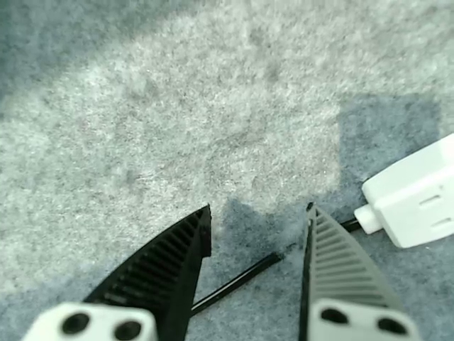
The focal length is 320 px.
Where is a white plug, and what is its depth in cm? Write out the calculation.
Pixel: (418, 202)
Endpoints: (397, 161), (437, 239)
Apparent size = sqrt((437 - 397)^2 + (239 - 161)^2) = 88 px
Physical size ≈ 3.3 cm
Distance from the camera = focal length * physical size / apparent size = 320 * 3.3 / 88 = 12.0 cm
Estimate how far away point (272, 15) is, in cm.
11.1
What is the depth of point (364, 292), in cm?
8.3
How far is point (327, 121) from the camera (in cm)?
12.5
